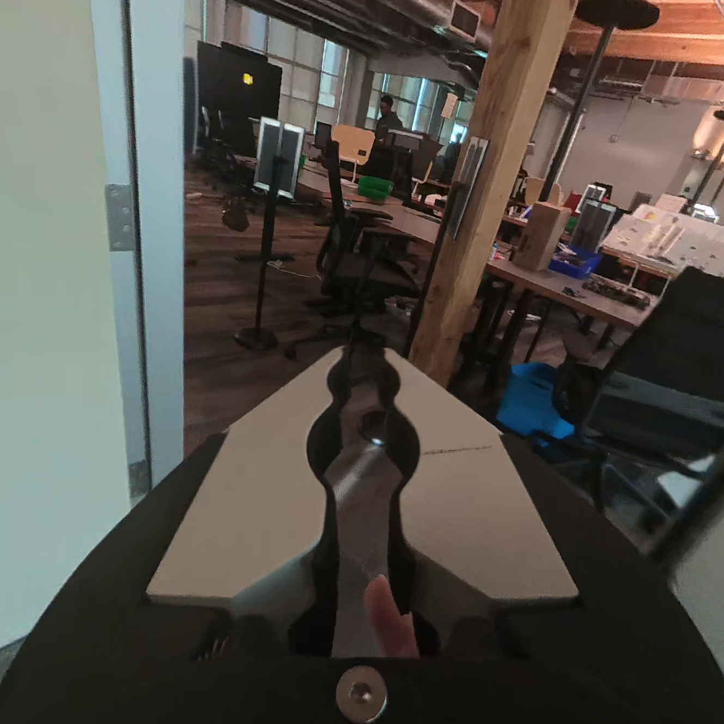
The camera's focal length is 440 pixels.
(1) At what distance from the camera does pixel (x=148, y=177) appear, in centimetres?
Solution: 80.7cm
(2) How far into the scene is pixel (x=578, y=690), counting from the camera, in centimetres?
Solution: 4.8cm
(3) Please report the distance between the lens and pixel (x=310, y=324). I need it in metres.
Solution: 2.957m
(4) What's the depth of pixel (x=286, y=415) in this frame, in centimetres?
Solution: 10.2cm
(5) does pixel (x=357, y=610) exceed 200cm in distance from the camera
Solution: no
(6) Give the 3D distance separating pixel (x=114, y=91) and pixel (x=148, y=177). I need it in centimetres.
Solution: 13.2cm
